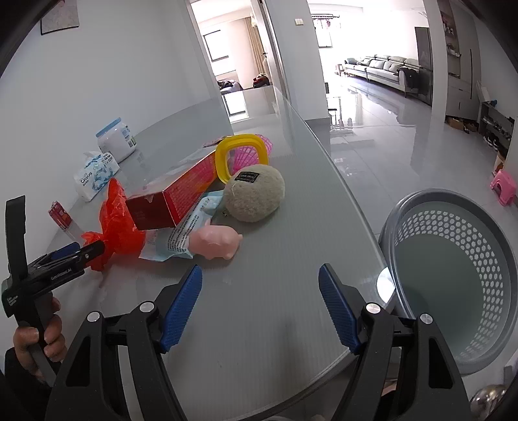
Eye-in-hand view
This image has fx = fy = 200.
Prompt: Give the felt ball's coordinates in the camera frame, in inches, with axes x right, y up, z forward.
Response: -0.2, 1.2, 8.0

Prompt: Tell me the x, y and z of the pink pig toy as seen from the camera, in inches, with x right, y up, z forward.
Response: -1.8, -0.8, 7.1

